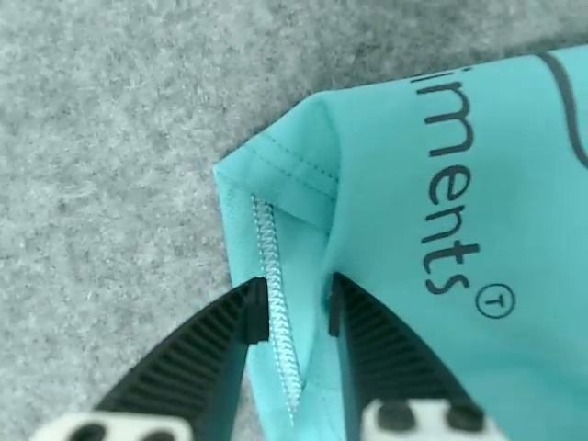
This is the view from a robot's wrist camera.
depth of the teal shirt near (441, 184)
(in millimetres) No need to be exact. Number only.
123
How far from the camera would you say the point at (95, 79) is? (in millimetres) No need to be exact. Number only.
140
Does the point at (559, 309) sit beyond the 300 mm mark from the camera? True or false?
False.
